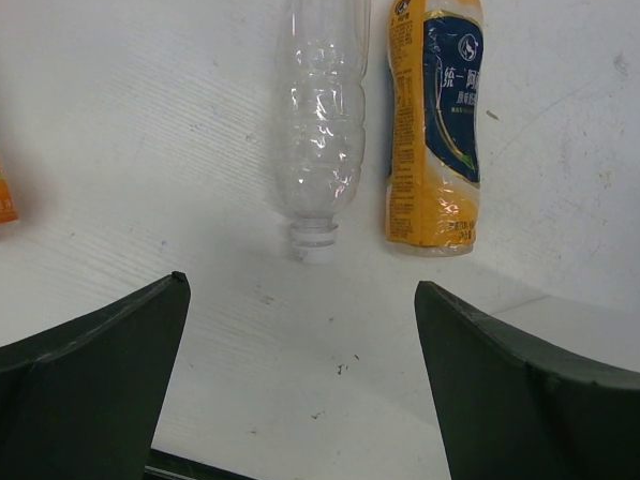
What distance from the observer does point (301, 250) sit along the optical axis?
0.278m

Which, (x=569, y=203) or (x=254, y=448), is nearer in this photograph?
(x=254, y=448)

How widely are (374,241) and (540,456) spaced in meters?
0.263

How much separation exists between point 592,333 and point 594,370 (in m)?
0.375

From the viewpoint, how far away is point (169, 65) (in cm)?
28.3

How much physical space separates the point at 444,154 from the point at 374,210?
0.073 m

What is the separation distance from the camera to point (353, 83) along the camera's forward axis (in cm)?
26.4

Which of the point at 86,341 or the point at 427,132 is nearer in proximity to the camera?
the point at 86,341

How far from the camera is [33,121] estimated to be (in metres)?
0.269

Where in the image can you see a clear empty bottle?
(322, 118)

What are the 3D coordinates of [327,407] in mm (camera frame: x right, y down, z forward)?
(6, 135, 337)

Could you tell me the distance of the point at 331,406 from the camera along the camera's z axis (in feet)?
1.110

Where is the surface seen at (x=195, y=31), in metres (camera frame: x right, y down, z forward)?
(-0.085, -0.142, 0.284)

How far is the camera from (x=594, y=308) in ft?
1.251

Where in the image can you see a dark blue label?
[434, 118]

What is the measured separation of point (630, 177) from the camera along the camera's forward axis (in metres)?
0.374

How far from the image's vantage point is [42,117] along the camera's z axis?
0.270 meters

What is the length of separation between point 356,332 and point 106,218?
7.97 inches

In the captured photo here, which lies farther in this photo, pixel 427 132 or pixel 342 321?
pixel 342 321
